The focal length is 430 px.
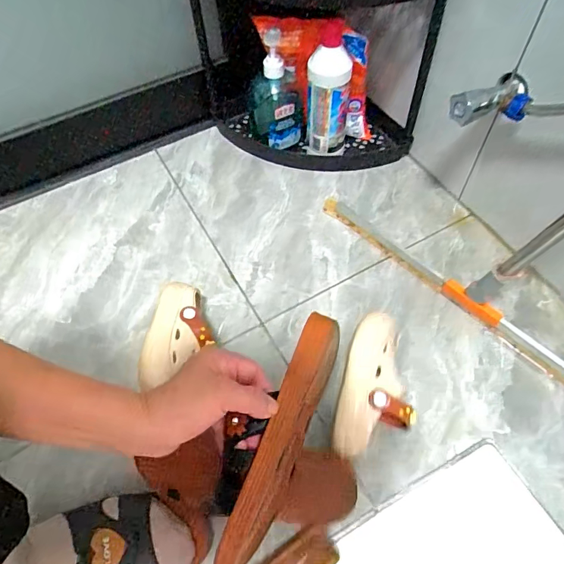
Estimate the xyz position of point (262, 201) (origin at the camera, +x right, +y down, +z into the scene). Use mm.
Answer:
(-31, -130, 696)

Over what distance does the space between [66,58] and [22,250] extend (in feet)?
0.946

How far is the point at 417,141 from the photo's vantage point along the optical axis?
2.330 feet

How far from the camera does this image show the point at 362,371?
463mm

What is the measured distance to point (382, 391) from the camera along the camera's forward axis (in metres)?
0.453

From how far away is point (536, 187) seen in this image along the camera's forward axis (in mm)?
549

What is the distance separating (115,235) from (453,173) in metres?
0.530

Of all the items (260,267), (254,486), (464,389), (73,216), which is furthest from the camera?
(73,216)

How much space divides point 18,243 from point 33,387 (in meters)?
0.462

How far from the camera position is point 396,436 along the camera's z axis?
49.6cm

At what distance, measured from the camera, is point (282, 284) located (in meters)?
0.613

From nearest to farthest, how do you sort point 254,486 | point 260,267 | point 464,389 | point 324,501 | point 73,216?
point 254,486
point 324,501
point 464,389
point 260,267
point 73,216

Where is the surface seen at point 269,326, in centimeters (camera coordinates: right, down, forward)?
(-1.6, 5.9, 57.5)

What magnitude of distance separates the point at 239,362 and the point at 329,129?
43.8 cm

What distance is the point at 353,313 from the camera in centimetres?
57.5

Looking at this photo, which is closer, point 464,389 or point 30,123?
point 464,389

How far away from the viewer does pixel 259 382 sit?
1.187 ft

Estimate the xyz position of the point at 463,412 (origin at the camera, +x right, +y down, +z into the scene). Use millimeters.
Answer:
(211, 152, 504)

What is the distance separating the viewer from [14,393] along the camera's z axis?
29.2cm

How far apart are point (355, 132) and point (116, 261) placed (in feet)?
1.465

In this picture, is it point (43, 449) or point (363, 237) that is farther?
point (363, 237)

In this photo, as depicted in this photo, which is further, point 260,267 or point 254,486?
point 260,267

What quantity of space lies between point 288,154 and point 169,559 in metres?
0.602
